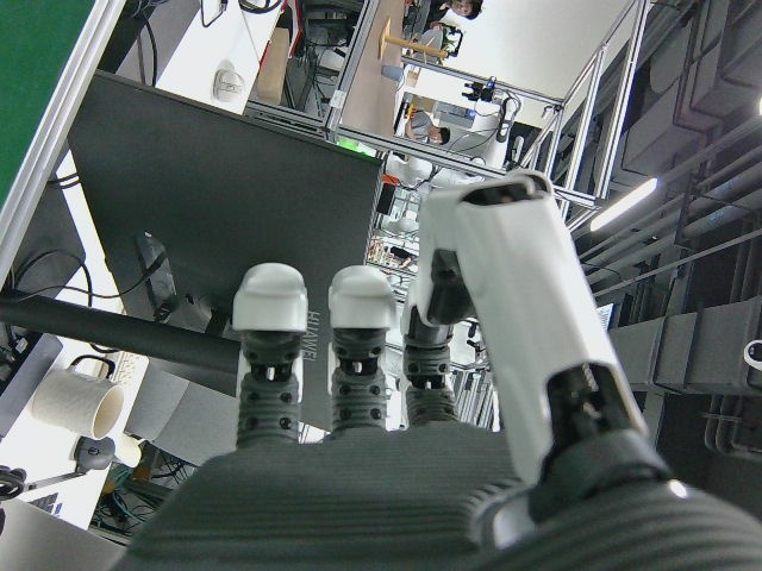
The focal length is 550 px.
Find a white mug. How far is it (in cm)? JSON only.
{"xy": [80, 403], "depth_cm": 77.1}
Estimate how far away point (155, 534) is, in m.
0.101
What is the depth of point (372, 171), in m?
0.474
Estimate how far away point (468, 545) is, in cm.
8.7
